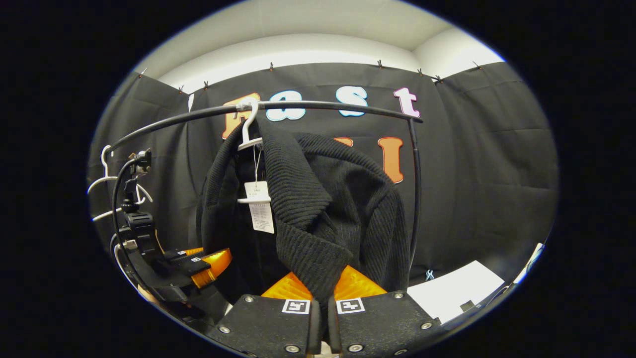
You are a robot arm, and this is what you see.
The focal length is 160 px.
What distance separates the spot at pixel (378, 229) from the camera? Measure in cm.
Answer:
Roughly 16.3 centimeters
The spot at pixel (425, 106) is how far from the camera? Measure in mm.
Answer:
Roughly 914 millimeters
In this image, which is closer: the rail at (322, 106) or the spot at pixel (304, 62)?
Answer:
The rail at (322, 106)
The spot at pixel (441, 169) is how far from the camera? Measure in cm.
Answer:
Roughly 95.1 centimeters
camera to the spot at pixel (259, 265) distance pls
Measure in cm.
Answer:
Roughly 27.0 centimeters
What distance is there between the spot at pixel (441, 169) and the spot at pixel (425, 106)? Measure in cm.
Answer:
Roughly 57.7 centimeters
